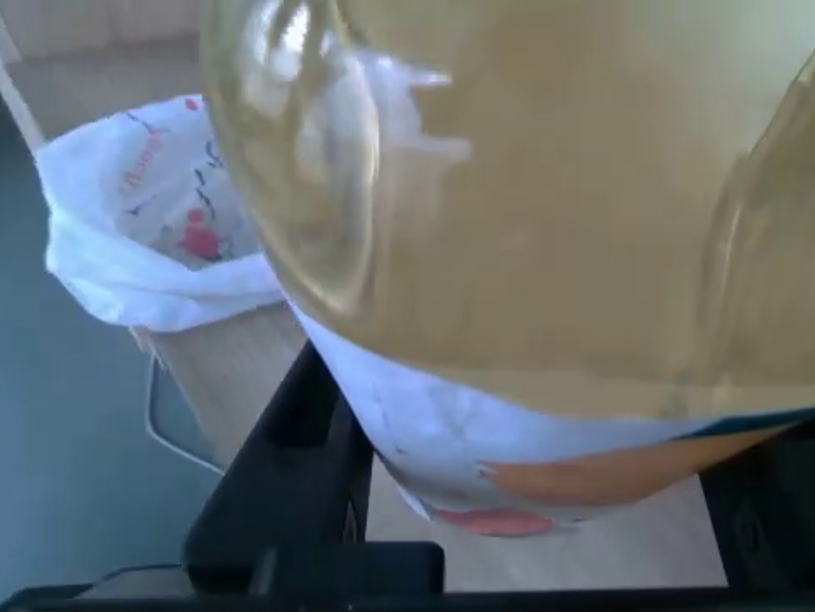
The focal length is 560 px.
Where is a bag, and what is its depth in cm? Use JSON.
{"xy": [180, 213], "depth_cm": 53.5}
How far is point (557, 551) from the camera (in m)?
0.397
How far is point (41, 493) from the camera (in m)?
1.058
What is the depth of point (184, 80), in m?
0.759
